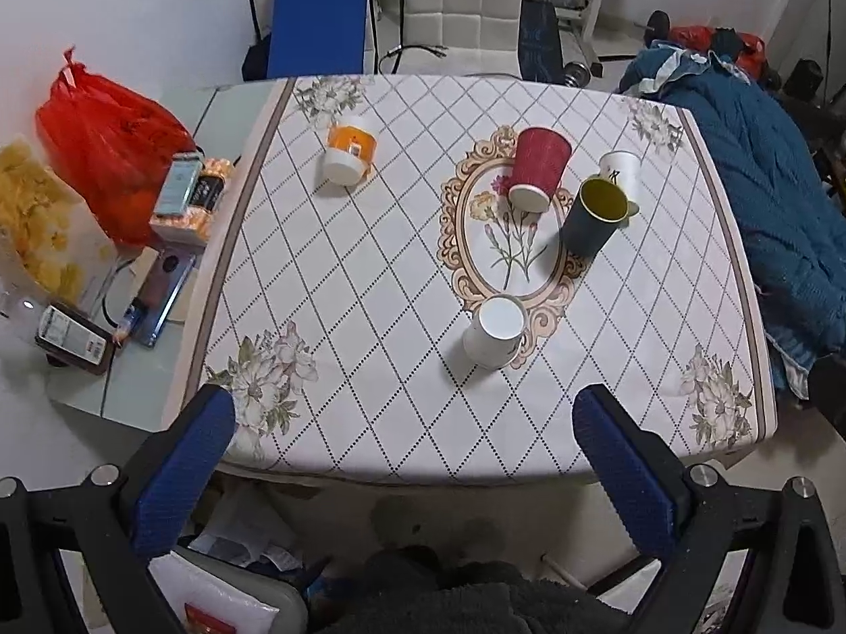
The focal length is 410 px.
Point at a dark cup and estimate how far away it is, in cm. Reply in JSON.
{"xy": [599, 210], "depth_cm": 51.2}
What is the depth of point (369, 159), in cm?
61.0
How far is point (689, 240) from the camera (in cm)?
57.0
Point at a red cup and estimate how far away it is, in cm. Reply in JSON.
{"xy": [542, 152], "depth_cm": 56.0}
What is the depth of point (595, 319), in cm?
51.9
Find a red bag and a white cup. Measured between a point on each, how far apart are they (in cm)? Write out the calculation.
Red bag: pixel (111, 140), depth ~ 50.7 cm
White cup: pixel (493, 335), depth ~ 42.5 cm
Offset in the image plane ~ 60.9 cm
Depth offset = 50.7 - 42.5 = 8.2 cm
Distance = sqrt(offset in the image plane**2 + depth offset**2) = sqrt(60.9**2 + 8.2**2) = 61.4 cm
